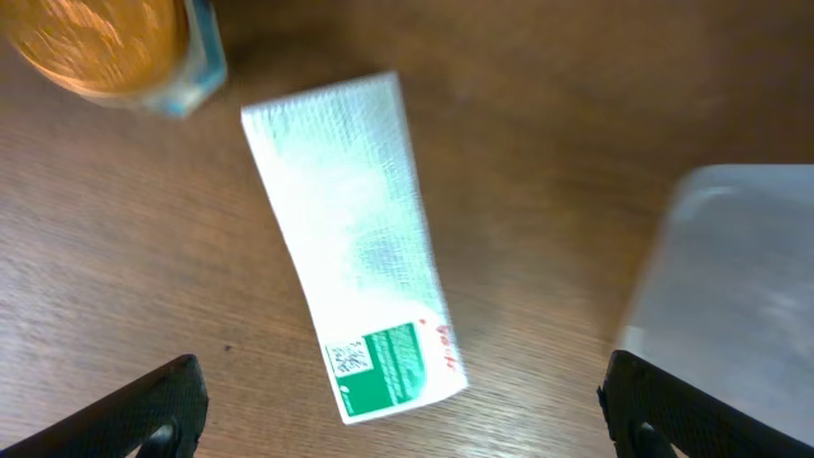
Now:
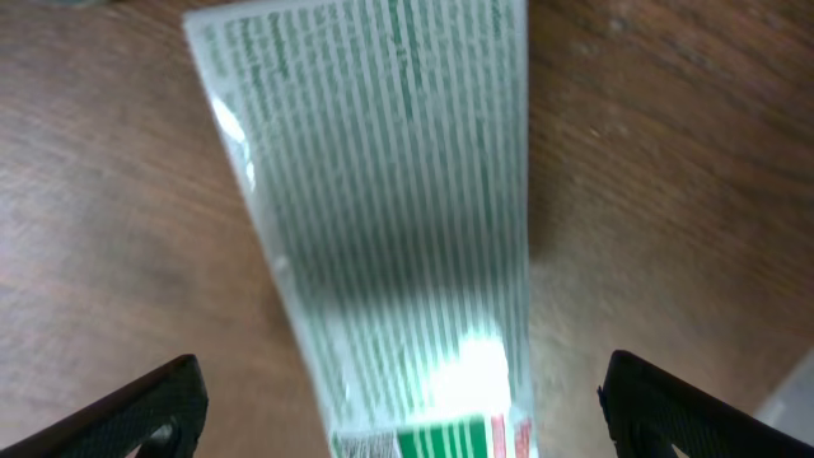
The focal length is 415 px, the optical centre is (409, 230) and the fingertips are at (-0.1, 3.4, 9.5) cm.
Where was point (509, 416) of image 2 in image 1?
[431, 321]
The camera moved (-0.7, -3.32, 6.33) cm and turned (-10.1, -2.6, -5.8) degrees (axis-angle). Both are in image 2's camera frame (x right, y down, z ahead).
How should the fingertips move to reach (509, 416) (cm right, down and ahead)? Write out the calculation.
Match in image 1: (431, 321)
Lens distortion: small
With the camera's turn undone = (431, 321) rotated by (10.1, 2.6, 5.8) degrees = (444, 249)
Shift in y = 249 - 416 = -167 px
Pixels from centre = 249 - 230 = 19 px
Depth = (focal length × move down - pixels from centre × move ahead) / shift = (415 × (-3.32) - 19 × 6.33) / (-167) = (-1377.8 - 120.27) / (-167) = -1498.07 / (-167) = 9.0 cm
Right of the camera = (x - centre x) × depth / focal length = (509 - 409) × 9.0 / 415 = 2.2 cm
Down from the camera = (y - centre y) × depth / focal length = (416 - 230) × 9.0 / 415 = 4.0 cm
Offset = (right, down, depth) - fingertips = (2.2, 4.0, 9.0) - (-0.1, 3.4, 9.5) = (2.3, 0.6, -0.5) cm
Between the fingers? maybe
